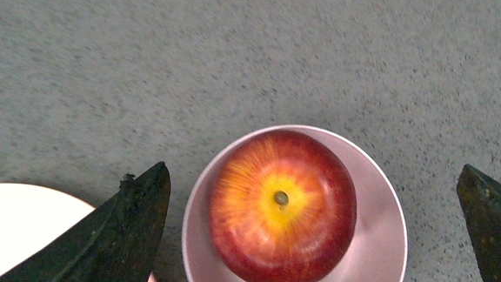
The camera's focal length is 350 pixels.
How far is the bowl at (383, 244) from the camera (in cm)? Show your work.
Real size ≈ 11.7 cm
Edges: (183, 220), (404, 220)
Apparent size = 404 − 183 = 221 px
Distance = focal length × real size ÷ apparent size = 350 × 11.7 ÷ 221 = 18.5 cm
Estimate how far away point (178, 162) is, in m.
0.246
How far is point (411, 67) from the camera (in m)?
0.292
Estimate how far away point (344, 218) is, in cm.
16.3
